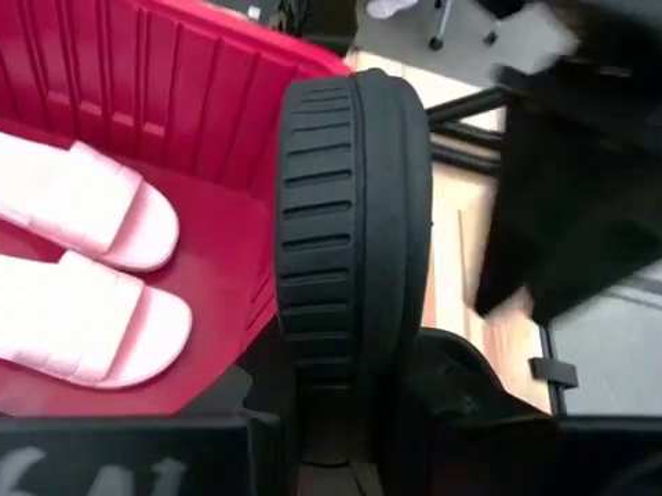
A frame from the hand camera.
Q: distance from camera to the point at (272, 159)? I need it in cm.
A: about 46 centimetres
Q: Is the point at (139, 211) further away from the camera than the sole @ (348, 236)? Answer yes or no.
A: yes
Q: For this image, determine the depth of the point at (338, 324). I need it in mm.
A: about 74 millimetres
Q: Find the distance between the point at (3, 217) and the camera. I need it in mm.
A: about 394 millimetres
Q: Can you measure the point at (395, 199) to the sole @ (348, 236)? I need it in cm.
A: about 1 centimetre
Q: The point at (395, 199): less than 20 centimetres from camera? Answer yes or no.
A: yes
